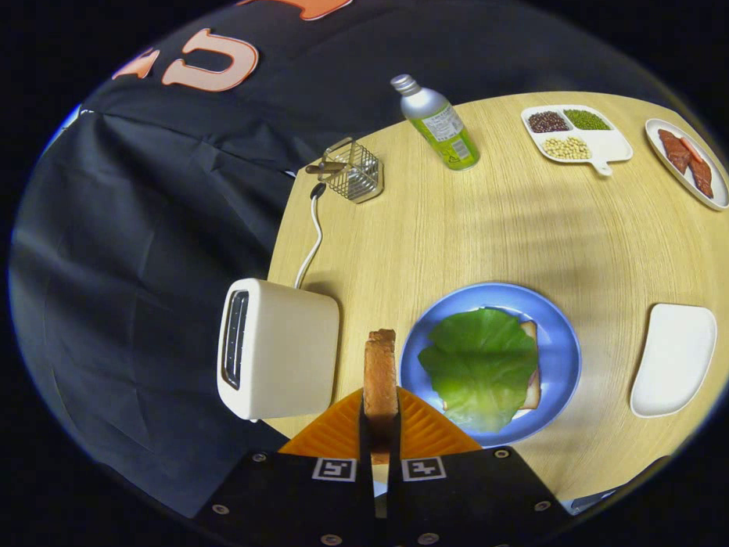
Say the depth of the plate seen at (562,338). In centimeters, please. Tell me briefly. I'd say 19.2 cm.
Say the depth of the spot at (581,314). In centimeters, please. Tell me briefly. I'd say 19.9 cm.
Say the depth of the spot at (505,278). In centimeters, please. Tell me briefly. I'd say 27.4 cm.
